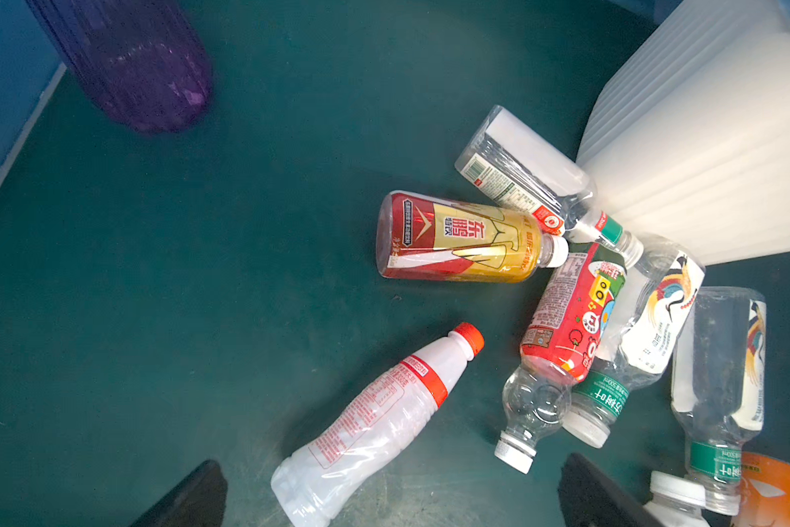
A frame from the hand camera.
The arm's lateral step to align the jaws with the red cap near (470, 336) is 76 mm right.
Along the gripper's pointing direction, the red cap near (470, 336) lies ahead of the fingertips by 187 mm.
